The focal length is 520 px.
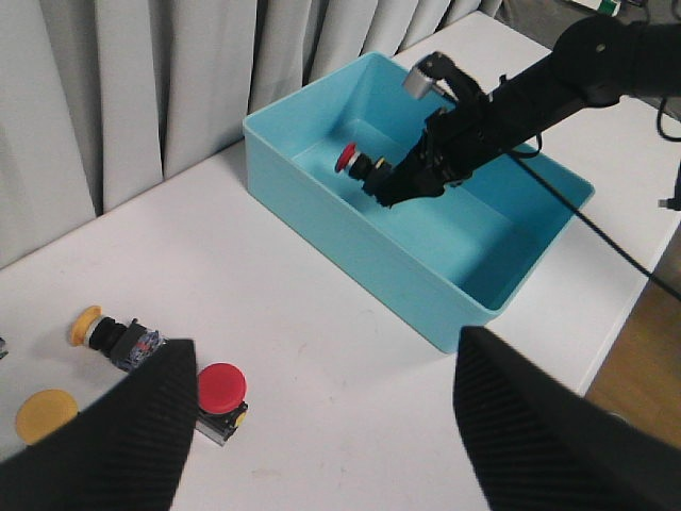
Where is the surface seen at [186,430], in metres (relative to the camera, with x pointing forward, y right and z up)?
(0.101, -0.030, -0.038)

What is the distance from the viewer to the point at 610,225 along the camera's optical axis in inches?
27.14

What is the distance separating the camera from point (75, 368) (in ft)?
1.464

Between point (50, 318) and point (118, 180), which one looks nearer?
point (50, 318)

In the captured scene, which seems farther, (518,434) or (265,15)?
(265,15)

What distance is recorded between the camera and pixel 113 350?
1.421 feet

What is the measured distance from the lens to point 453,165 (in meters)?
0.487

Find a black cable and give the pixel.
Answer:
[597, 229]

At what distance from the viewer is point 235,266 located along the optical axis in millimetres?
541

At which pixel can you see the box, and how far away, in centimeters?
(350, 223), 49.7 centimeters

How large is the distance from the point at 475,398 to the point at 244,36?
18.99 inches

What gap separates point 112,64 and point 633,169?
713 millimetres

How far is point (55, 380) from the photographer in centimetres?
43.8

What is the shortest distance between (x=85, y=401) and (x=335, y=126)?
42.9cm

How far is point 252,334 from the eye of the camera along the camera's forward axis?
49.9cm

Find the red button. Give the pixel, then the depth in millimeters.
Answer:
(218,393), 384 millimeters

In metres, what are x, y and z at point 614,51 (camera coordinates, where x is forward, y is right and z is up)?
(0.384, 0.200, 0.132)

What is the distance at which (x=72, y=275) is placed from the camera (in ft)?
1.642

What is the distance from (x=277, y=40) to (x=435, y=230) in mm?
279

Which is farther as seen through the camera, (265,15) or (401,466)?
(265,15)
